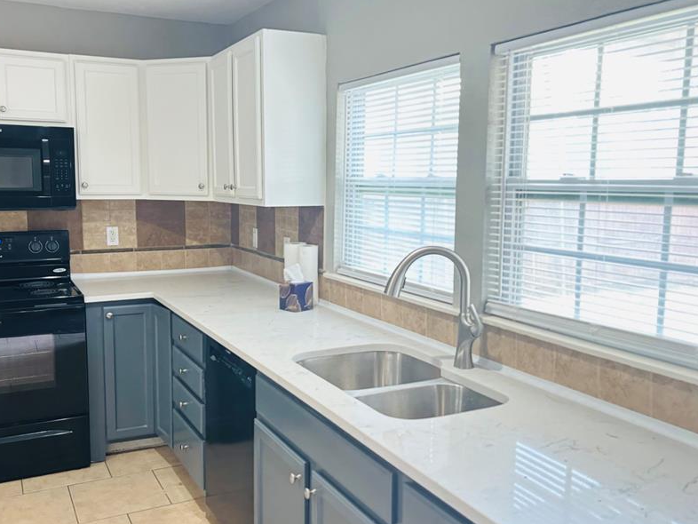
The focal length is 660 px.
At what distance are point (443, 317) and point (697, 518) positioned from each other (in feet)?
3.92

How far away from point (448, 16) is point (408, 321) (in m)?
1.10

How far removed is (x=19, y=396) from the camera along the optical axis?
124 inches

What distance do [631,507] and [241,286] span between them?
8.72ft

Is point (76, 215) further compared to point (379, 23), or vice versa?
point (76, 215)

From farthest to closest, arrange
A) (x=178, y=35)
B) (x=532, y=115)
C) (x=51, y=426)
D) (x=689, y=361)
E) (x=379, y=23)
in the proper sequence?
(x=178, y=35), (x=51, y=426), (x=379, y=23), (x=532, y=115), (x=689, y=361)

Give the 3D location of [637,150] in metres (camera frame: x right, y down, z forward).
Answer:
(0.72, -0.28, 1.70)

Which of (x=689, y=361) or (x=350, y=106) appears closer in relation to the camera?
(x=689, y=361)

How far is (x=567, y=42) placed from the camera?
187cm

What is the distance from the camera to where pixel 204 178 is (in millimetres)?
3663

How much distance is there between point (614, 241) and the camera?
1785mm

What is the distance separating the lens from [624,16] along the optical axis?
168cm

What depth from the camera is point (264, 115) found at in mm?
2932

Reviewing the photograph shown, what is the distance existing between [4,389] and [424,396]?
7.12 ft

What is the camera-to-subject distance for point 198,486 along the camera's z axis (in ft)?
9.98

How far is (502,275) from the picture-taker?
2153mm

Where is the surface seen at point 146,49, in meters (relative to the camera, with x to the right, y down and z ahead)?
(-1.20, -1.26, 3.88)

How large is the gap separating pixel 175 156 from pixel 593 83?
2.45 meters

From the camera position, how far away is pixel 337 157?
118 inches

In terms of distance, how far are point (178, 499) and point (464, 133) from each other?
6.91ft

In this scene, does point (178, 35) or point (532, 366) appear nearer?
point (532, 366)

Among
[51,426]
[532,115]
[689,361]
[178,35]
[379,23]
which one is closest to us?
[689,361]

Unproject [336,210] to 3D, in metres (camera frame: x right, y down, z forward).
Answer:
(-0.06, -0.24, 3.03)
